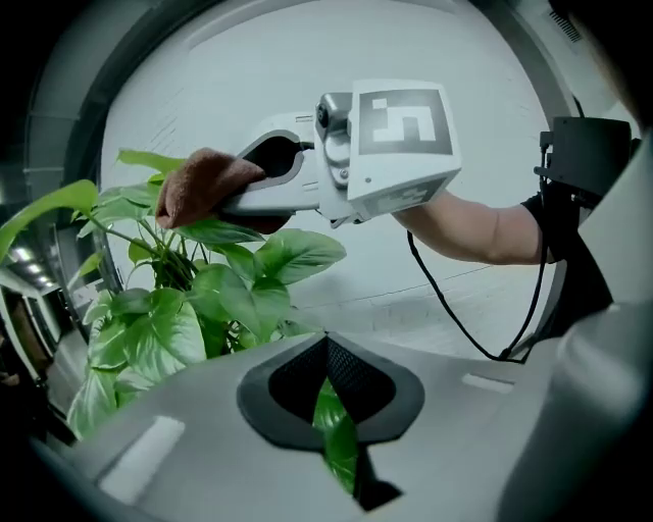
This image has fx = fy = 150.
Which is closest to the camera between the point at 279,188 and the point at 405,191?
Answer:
point at 405,191
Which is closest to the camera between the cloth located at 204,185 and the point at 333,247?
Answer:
cloth located at 204,185
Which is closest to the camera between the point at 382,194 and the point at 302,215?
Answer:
point at 382,194
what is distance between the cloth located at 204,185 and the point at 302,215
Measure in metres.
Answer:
0.418
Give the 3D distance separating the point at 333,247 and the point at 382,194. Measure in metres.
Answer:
0.249
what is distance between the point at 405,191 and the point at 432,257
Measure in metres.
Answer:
0.554
